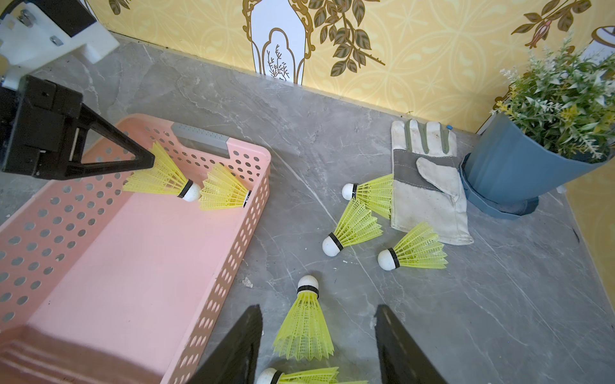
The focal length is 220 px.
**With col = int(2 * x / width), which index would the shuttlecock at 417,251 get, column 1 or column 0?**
column 1

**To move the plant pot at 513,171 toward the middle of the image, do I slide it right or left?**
left

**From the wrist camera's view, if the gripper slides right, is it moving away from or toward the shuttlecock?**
toward

